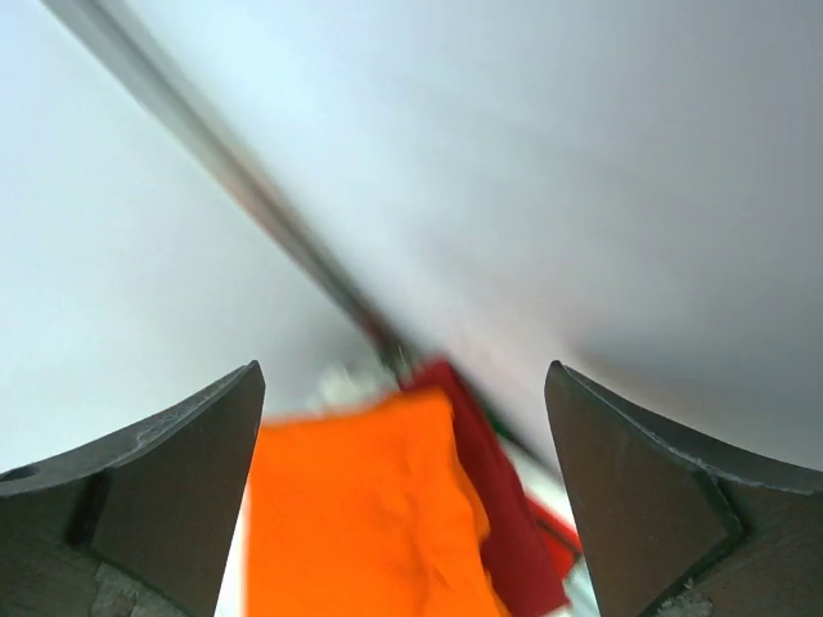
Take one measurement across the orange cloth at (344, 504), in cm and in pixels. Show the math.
Real span ≈ 16.5 cm
Edges: (251, 504), (481, 504)
Span in the image = 481 - 251 = 230 px
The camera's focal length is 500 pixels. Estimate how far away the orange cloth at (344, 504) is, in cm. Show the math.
Depth = focal length × real span / span in the image = 500 × 16.5 / 230 = 35.9 cm
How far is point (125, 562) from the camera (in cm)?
7.8
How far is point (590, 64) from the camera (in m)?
0.078
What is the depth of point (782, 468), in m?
0.075
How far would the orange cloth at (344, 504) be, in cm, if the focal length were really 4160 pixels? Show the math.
Depth = focal length × real span / span in the image = 4160 × 16.5 / 230 = 298.4 cm
